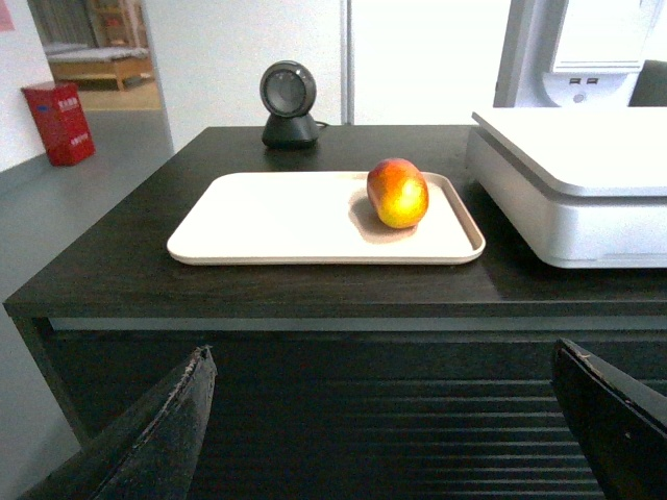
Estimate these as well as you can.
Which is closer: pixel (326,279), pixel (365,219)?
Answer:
Pixel (326,279)
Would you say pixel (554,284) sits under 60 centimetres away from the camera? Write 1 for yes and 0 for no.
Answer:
1
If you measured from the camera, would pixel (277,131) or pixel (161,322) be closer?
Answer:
Pixel (161,322)
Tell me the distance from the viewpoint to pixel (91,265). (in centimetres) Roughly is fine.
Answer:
39 centimetres
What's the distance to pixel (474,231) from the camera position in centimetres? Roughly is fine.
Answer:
42 centimetres
